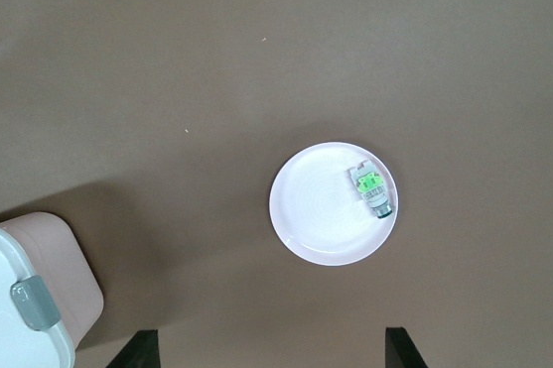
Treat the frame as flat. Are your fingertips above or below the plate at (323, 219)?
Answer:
below
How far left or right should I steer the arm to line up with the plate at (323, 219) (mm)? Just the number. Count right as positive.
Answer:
52
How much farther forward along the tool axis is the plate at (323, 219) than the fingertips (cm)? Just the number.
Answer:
40.9
